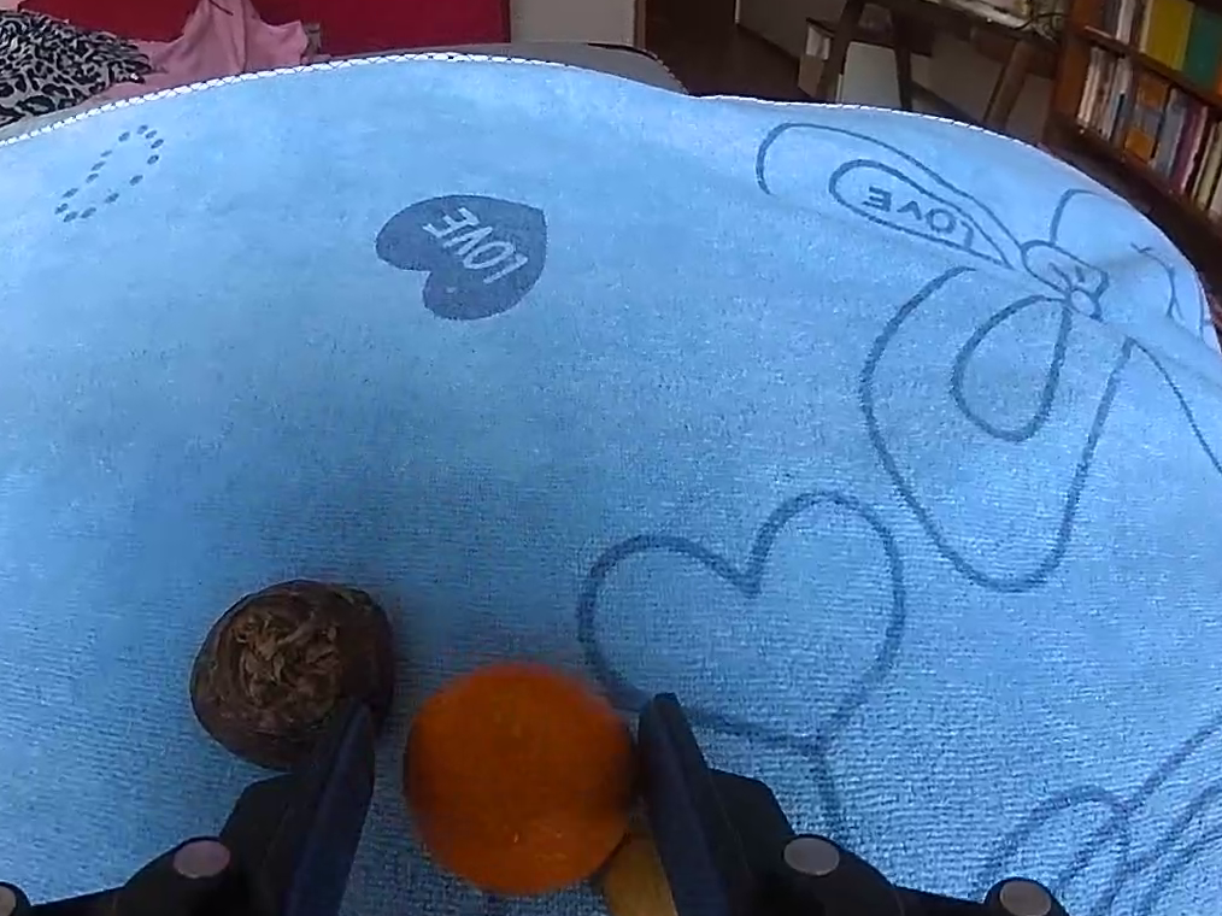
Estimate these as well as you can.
Prompt: If something is placed just left of the dark fruit at (x=300, y=647) in the picture, is it on the side of the dark fruit at (x=300, y=647) that faces the orange at (x=513, y=756)?
(A) yes
(B) no
Response: (B)

Prompt: Would nudging the camera leftward bring the dark fruit at (x=300, y=647) closer to the middle of the view?
(A) yes
(B) no
Response: (A)

